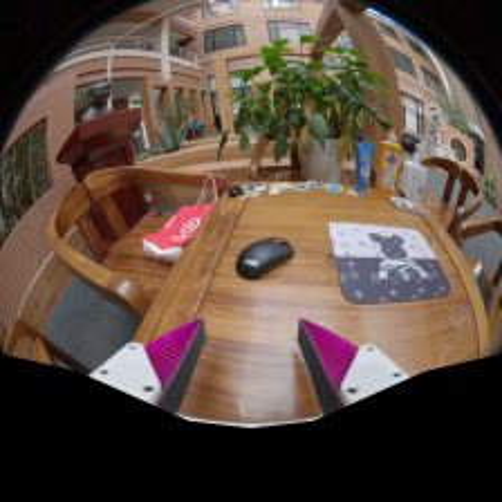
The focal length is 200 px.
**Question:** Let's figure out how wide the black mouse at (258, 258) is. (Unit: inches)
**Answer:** 2.0 inches

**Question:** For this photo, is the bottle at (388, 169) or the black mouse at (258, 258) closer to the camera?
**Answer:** the black mouse

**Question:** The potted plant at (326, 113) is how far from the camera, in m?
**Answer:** 0.794 meters

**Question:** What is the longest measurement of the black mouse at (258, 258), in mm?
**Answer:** 91 millimeters

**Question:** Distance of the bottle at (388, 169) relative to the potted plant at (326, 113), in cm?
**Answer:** 60.1 centimeters

